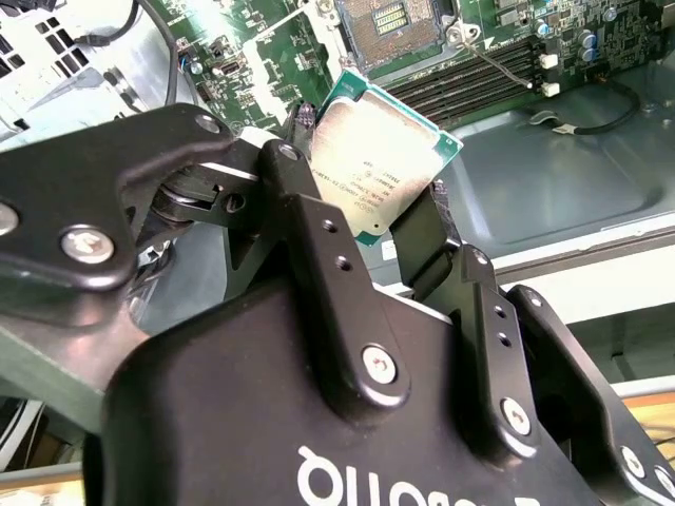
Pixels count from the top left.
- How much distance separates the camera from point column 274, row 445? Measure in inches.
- Approx. 2.2in.
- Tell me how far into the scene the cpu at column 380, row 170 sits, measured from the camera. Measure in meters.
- Approx. 0.145m.
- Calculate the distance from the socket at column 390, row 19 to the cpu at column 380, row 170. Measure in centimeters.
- Approx. 16.9cm.
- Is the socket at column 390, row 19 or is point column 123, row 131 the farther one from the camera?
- The socket at column 390, row 19.
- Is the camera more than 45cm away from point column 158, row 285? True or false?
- False.
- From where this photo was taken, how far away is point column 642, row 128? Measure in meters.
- Approx. 0.242m.
